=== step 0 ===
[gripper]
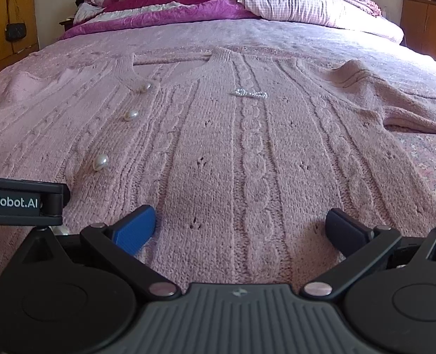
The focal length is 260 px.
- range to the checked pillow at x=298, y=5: 100 centimetres
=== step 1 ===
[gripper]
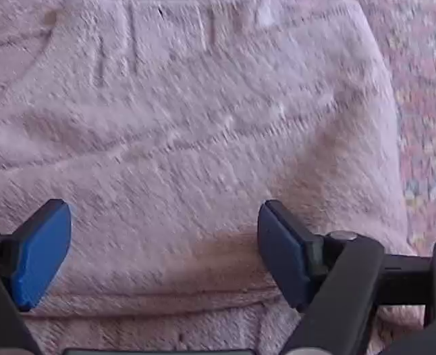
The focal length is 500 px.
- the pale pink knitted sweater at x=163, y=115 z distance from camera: 23 centimetres
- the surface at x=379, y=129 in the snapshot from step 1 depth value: 20 centimetres
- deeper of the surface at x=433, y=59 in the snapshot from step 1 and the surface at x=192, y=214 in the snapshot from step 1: The surface at x=433, y=59 in the snapshot from step 1
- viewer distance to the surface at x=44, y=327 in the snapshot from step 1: 18 centimetres
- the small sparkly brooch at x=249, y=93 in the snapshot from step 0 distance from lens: 27 centimetres
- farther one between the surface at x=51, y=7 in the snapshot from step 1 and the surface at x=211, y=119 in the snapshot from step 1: The surface at x=51, y=7 in the snapshot from step 1
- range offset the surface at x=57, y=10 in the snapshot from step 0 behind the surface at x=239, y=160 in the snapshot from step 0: 165 centimetres
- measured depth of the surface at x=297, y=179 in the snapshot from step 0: 17 centimetres
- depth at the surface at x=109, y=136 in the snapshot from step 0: 22 centimetres
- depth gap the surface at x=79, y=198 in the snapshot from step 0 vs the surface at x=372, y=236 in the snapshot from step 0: 8 centimetres
